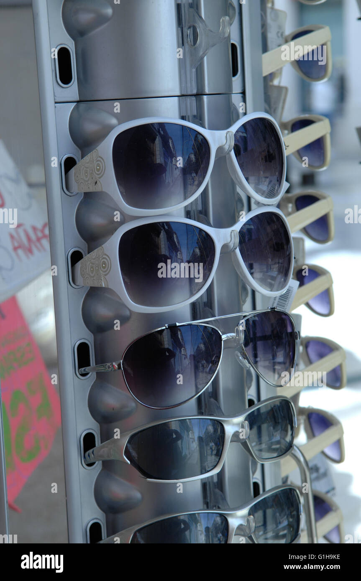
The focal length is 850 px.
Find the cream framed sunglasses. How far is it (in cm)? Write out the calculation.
Location: (181, 162)
Endpoints: (64, 177), (284, 152)
Size in pixels = √((284 − 64)² + (177 − 152)²) = 221 px
Real size ≈ 14.0 cm
Distance from the camera = focal length × real size / size in pixels = 850 × 14.0 / 221 = 53.8 cm
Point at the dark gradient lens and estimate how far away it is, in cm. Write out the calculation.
Location: (177, 449)
Endpoints: (125, 457), (223, 441)
Size in pixels = √((223 − 125)² + (457 − 441)²) = 99 px
Real size ≈ 6.6 cm
Distance from the camera = focal length × real size / size in pixels = 850 × 6.6 / 99 = 56.7 cm
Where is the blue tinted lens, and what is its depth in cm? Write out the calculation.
Location: (313, 59)
Endpoints: (303, 30), (318, 80)
Size in pixels = √((318 − 303)² + (80 − 30)²) = 52 px
Real size ≈ 5.1 cm
Distance from the camera = focal length × real size / size in pixels = 850 × 5.1 / 52 = 83.4 cm
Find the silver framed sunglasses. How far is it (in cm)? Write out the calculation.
Location: (200, 357)
Endpoints: (80, 372), (298, 334)
Size in pixels = √((298 − 80)² + (372 − 334)²) = 221 px
Real size ≈ 14.6 cm
Distance from the camera = focal length × real size / size in pixels = 850 × 14.6 / 221 = 56.2 cm
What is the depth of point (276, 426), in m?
0.62
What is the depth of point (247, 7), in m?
0.61
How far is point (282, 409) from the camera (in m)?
0.62
